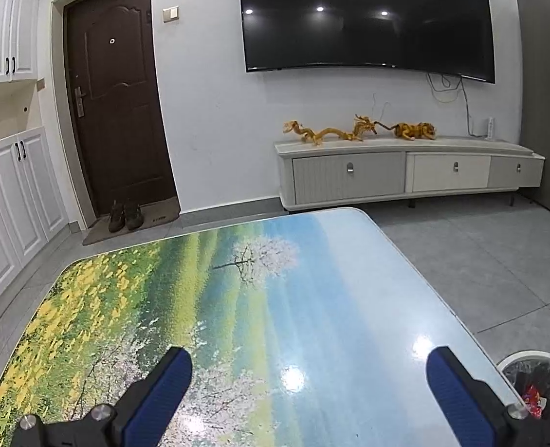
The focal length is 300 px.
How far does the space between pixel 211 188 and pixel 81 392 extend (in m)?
1.543

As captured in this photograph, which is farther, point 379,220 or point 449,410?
point 379,220

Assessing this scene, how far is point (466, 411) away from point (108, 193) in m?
2.667

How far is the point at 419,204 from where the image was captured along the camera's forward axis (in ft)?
5.503

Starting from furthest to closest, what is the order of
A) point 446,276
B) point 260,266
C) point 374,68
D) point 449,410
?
point 374,68 → point 446,276 → point 260,266 → point 449,410

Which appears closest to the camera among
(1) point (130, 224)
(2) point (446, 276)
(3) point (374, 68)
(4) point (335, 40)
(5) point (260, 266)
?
(5) point (260, 266)

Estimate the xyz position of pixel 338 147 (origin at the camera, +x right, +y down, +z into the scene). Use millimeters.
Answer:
(296, -371, 1385)

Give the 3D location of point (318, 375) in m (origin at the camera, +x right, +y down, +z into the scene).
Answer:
(0.035, 0.128, 0.228)

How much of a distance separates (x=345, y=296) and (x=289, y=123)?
4.159ft

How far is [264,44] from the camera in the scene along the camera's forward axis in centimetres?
132.4

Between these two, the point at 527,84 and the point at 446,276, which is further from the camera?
the point at 527,84

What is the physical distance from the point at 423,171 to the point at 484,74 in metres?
0.889

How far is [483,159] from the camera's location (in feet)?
4.679

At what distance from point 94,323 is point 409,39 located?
1.834 m

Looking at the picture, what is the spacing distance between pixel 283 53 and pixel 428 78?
0.886 metres

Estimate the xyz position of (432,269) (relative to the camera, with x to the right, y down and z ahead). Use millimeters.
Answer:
(633, 174, 1077)

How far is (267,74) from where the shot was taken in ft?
4.809

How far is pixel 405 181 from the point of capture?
4.792ft

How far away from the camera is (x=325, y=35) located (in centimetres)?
132.6

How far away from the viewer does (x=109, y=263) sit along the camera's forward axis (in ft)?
1.555

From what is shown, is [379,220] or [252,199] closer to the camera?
[379,220]

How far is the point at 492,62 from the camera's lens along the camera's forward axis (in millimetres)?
1362

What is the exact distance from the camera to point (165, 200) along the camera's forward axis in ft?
7.533
